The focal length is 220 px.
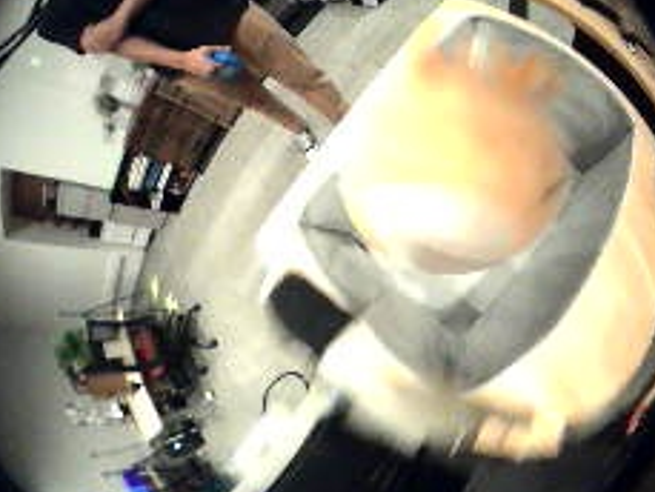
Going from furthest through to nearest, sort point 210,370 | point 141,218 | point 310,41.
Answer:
point 141,218 → point 210,370 → point 310,41

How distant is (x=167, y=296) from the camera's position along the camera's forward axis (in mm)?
2233

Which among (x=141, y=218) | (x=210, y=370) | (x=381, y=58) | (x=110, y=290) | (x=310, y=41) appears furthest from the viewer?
(x=110, y=290)

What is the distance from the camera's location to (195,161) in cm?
186.7

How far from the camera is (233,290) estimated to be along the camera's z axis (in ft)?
5.38

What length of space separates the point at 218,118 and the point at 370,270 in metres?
2.07

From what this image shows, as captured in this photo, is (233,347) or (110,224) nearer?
(233,347)

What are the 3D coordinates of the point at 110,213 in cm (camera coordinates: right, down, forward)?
(-234.3, -29.8, 162.7)

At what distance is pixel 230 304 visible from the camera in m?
1.65

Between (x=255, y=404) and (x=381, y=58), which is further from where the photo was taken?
(x=255, y=404)

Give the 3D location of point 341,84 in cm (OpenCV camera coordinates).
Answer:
(12.9, -114.2, 129.7)

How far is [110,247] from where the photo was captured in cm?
201.9

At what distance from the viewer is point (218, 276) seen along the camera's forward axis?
1.74m

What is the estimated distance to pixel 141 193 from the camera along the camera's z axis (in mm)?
1742

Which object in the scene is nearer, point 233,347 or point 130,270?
point 233,347

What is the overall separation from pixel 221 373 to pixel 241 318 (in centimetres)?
67.4

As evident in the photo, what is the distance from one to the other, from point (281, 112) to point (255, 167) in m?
0.64

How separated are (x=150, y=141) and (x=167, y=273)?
1.60 meters

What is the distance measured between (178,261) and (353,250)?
8.195 ft

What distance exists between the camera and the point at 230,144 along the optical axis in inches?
71.02

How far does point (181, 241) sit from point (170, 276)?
50.5 cm

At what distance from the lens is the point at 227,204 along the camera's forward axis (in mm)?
1747

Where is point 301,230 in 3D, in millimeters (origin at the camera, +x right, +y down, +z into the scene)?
(-27, -16, 228)
